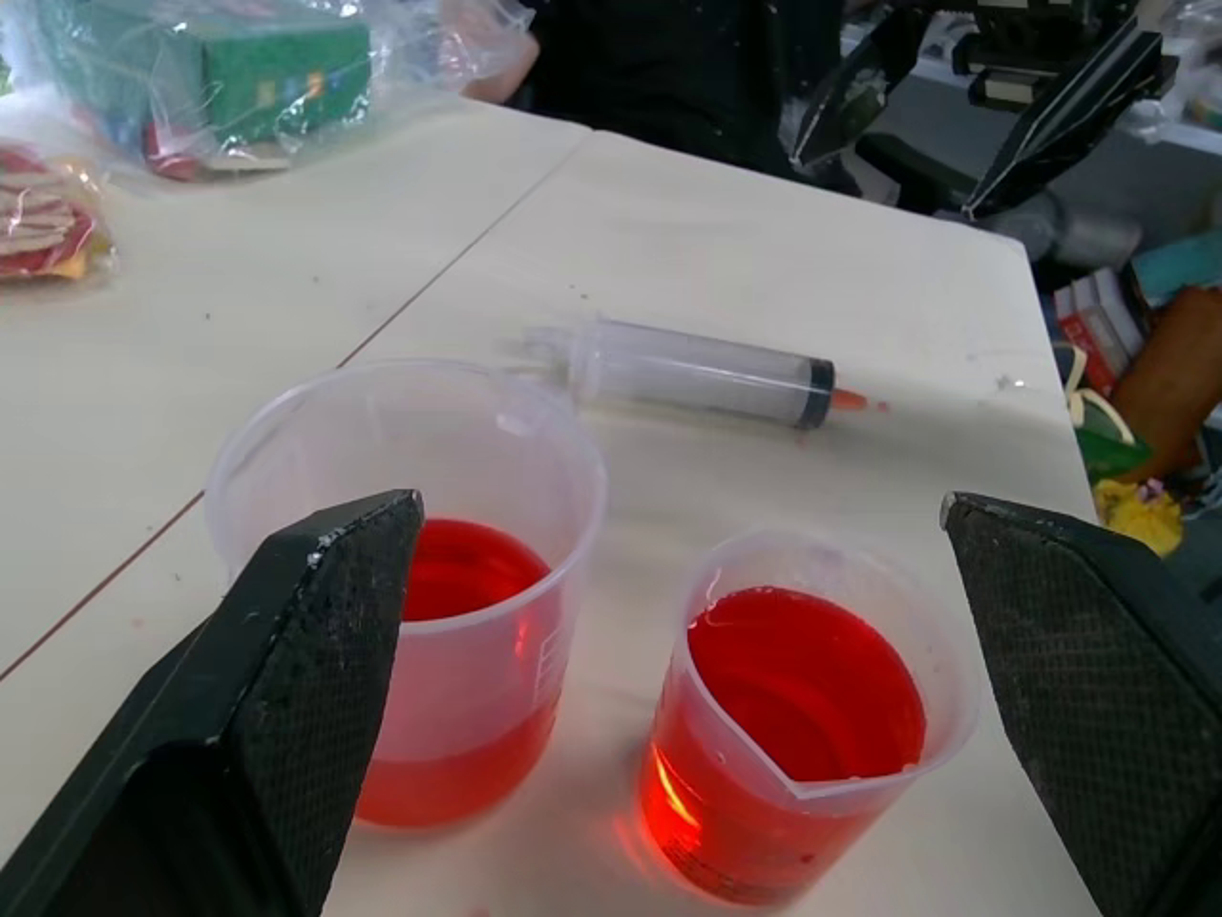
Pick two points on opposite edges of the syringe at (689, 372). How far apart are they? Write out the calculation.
Physical size ≈ 17.1 cm
Edge pixels: (531, 353), (854, 392)
Apparent size = √((854 - 531)² + (392 - 353)²) = 325 px
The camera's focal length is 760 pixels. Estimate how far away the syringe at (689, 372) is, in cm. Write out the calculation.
Distance from the camera = focal length × physical size / apparent size = 760 × 17.1 / 325 = 40.0 cm
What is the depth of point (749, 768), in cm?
16.8
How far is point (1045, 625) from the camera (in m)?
0.078
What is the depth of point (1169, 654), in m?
0.062
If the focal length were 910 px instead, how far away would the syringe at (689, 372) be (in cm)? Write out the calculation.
Distance from the camera = focal length × physical size / apparent size = 910 × 17.1 / 325 = 47.9 cm
